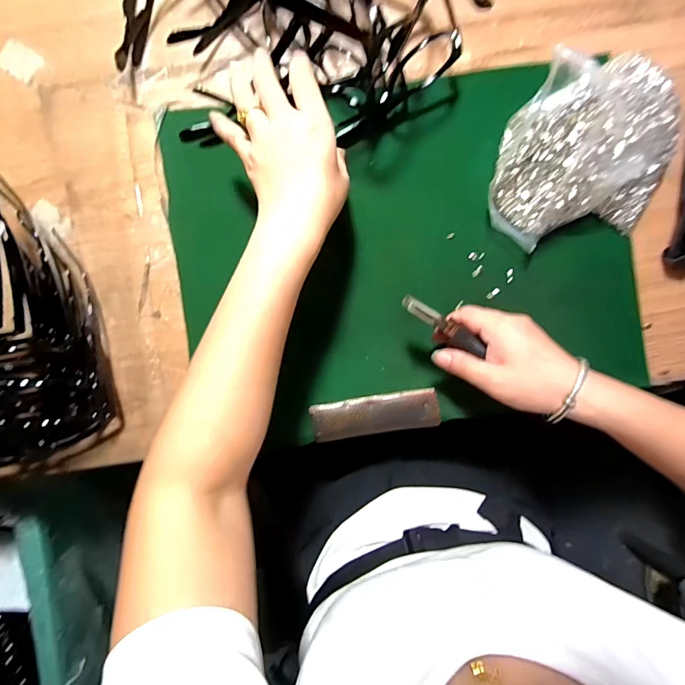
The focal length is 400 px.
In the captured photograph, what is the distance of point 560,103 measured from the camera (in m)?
0.35

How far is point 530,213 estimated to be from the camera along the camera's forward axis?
36.3 centimetres

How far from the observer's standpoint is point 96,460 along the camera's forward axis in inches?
15.11

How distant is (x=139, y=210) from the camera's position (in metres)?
0.38

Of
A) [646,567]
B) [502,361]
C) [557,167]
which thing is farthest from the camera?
[646,567]

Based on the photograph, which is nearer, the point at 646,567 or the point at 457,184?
the point at 457,184

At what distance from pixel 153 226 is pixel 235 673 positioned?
1.142 ft

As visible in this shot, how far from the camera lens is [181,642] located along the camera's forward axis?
19.7cm

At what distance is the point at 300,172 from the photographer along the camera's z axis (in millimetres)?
275

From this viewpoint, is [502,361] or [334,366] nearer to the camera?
[502,361]

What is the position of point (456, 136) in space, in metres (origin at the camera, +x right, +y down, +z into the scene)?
(0.105, -0.190, 0.370)

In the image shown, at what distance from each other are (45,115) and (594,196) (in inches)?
19.92

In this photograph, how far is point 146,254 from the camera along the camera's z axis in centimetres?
37.6

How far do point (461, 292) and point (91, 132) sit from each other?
37.7cm

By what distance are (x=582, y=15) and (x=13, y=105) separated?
535mm

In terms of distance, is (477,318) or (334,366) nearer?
(477,318)

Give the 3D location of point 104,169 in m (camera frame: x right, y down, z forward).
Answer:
(-0.222, -0.162, 0.374)

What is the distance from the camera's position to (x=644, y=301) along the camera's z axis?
0.38 meters

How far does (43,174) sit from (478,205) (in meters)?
0.41

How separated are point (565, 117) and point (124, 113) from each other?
1.305 feet

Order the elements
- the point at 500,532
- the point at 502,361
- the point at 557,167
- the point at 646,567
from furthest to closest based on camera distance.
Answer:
1. the point at 646,567
2. the point at 500,532
3. the point at 557,167
4. the point at 502,361

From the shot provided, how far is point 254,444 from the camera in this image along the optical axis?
0.917 ft

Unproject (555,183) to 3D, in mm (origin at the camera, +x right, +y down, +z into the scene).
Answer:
(188, -141, 355)
